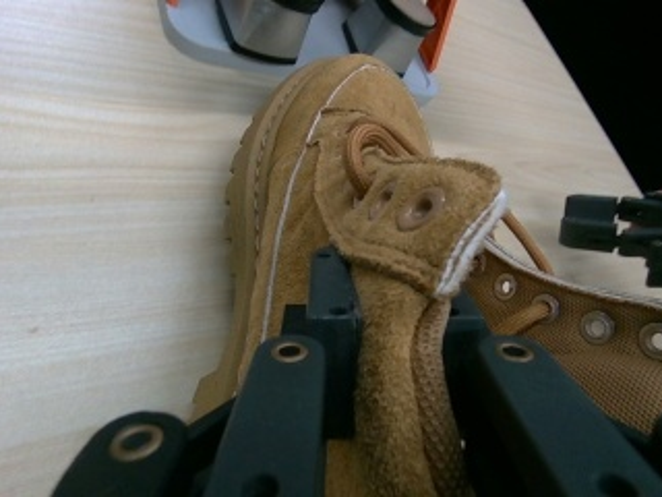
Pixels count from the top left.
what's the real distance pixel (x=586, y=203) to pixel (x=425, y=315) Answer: Just about 35.7 cm.
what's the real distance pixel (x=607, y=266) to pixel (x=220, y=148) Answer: Just about 41.2 cm.
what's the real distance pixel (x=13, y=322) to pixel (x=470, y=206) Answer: Just about 17.9 cm.
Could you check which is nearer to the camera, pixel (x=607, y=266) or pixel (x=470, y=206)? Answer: It looks like pixel (x=470, y=206) is nearer.
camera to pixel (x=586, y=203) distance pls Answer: That's 37.5 cm.
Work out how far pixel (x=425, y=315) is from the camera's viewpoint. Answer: Maybe 8.3 cm.
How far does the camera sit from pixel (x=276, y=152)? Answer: 18.1 cm or so.
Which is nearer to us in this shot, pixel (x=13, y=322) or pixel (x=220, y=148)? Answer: Pixel (x=13, y=322), it seems.
